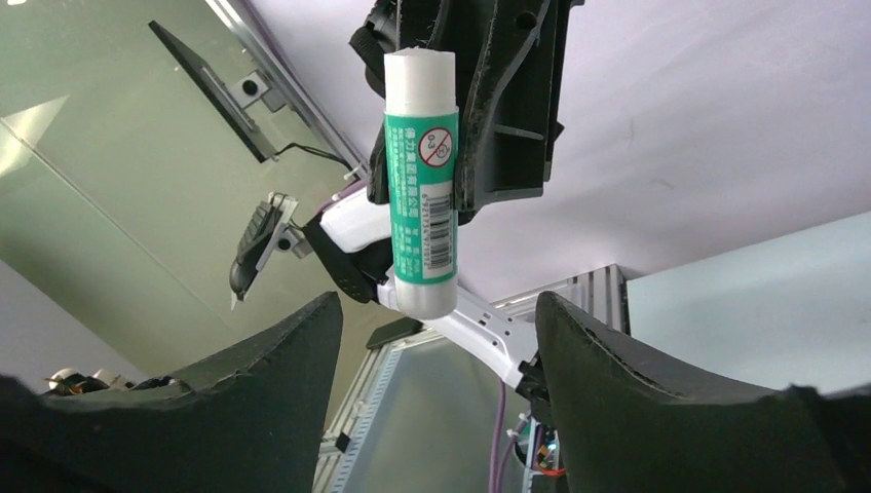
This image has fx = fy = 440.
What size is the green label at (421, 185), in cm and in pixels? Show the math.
True span ≈ 4.5 cm
Edges: (421, 117), (421, 283)
Span in pixels = 283 - 117 = 166 px
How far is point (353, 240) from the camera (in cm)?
47.8
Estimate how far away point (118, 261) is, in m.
1.369
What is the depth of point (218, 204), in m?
1.130
